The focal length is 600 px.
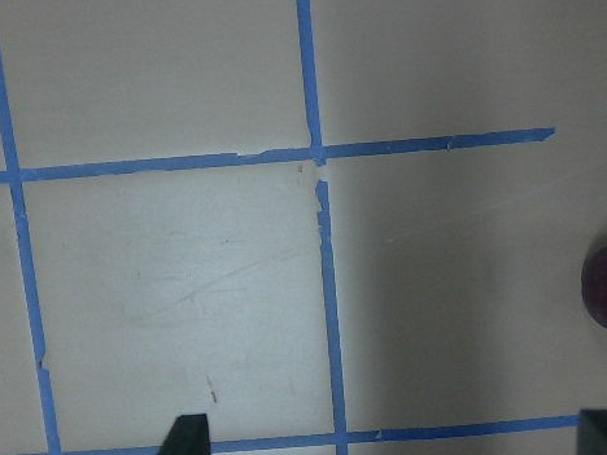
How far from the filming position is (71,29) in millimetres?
465

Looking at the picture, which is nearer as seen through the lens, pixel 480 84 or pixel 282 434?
pixel 480 84

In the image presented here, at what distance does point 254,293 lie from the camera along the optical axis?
49.2cm

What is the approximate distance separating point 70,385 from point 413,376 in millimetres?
284

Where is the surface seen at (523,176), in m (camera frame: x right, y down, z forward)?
(0.173, -0.040, 0.460)

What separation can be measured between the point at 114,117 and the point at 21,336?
19.8cm

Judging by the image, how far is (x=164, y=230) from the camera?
0.488m

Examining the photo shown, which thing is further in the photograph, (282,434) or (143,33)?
(282,434)

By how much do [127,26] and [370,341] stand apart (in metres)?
0.312

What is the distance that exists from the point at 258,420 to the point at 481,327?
20.1 cm

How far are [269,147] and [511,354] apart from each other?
260 millimetres

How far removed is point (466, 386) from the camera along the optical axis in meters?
0.494

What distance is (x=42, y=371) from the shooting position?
0.517 meters

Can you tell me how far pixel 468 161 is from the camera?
461mm

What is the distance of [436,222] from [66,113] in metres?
0.301

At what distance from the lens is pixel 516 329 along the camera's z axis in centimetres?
48.3

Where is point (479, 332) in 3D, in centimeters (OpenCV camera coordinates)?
(14.4, 8.6, 48.5)

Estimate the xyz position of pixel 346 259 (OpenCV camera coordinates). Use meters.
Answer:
(0.035, 0.026, 0.482)

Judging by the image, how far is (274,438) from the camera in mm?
513

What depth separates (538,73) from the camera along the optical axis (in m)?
0.445
